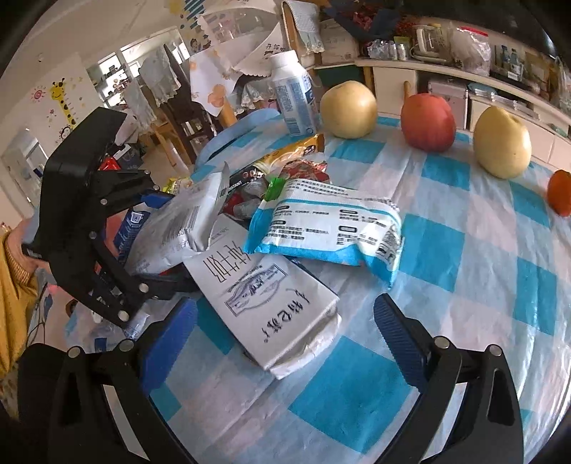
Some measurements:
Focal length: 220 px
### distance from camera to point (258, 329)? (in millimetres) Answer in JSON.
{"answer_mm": 104}

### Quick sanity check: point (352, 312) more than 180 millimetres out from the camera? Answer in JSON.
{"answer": false}

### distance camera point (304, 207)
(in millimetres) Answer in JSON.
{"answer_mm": 128}

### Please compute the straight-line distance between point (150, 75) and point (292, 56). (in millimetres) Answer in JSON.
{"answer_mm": 1356}

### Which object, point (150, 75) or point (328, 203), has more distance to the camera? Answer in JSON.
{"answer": "point (150, 75)"}

